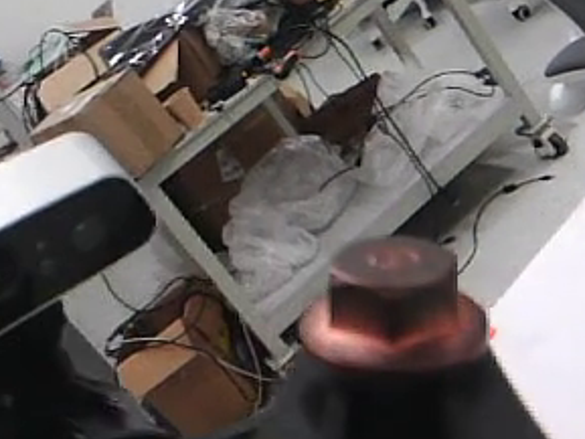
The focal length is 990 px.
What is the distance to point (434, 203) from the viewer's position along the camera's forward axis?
276.7 centimetres

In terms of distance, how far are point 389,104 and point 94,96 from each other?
1.002 m

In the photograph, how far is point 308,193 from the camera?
2.851 m

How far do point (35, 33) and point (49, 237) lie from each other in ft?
11.609

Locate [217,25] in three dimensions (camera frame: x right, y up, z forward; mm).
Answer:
(-192, 497, 2534)

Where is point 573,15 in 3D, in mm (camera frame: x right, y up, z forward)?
(458, 332, 1571)

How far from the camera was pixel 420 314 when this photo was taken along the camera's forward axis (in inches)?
4.04

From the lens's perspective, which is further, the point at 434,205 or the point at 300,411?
the point at 434,205

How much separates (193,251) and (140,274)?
32.2cm

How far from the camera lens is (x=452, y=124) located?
2693 millimetres

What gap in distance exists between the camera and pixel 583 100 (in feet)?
4.814

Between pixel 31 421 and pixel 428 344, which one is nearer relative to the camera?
pixel 428 344

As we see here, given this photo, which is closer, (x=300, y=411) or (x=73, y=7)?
(x=300, y=411)

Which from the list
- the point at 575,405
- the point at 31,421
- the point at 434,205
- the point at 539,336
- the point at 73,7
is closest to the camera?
the point at 31,421

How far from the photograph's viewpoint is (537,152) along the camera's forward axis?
2607 millimetres

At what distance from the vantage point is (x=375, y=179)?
2726 mm

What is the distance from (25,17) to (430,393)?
144.18 inches

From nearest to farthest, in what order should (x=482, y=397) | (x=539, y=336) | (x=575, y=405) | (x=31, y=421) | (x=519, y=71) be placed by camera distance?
(x=482, y=397) → (x=31, y=421) → (x=575, y=405) → (x=539, y=336) → (x=519, y=71)

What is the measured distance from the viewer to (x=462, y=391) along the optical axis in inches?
3.87

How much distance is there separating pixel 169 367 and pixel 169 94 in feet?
2.149

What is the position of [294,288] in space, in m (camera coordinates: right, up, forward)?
(0.007, -0.174, 2.576)

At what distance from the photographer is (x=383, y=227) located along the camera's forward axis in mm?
2567

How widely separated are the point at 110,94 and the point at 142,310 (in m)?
0.691
